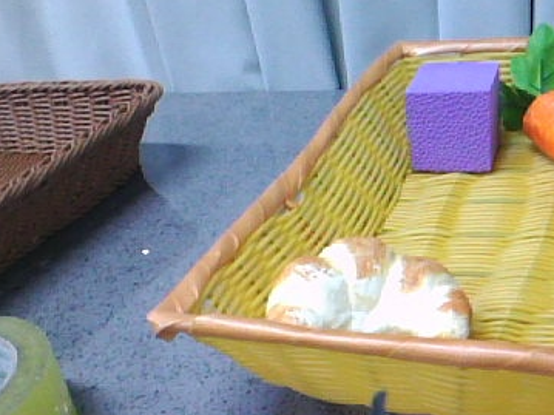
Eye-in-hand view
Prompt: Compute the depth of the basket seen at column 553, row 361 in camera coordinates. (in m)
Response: 0.277 meters

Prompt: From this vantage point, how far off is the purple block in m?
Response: 0.516 meters

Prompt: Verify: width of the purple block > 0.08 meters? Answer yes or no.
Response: no

